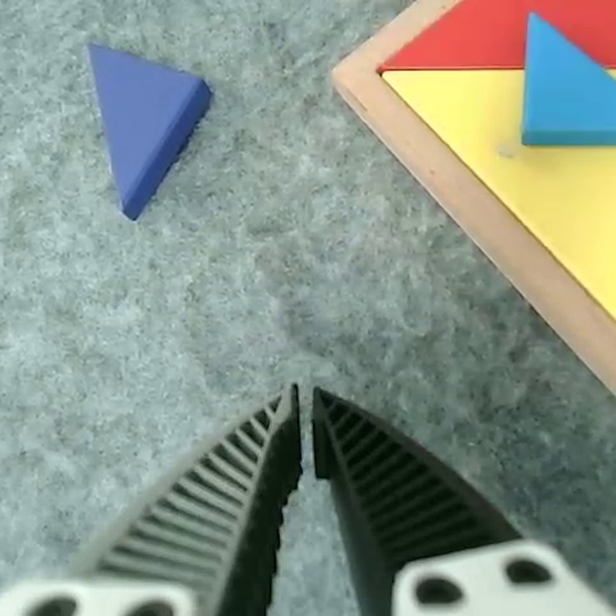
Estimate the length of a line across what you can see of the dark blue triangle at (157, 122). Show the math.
Actual span ≈ 3.2 cm
Edges: (106, 133), (203, 114)
Apparent span = √((203 − 106)² + (133 − 114)²) = 99 px
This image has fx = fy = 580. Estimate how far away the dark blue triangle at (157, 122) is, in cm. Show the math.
Distance = focal length × actual span ÷ apparent span = 580 × 3.2 ÷ 99 = 18.7 cm
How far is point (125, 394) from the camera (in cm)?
17.3
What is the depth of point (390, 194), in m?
0.167
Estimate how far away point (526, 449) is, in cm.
14.6
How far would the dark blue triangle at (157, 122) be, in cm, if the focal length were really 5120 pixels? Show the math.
Distance = focal length × actual span ÷ apparent span = 5120 × 3.2 ÷ 99 = 165.5 cm
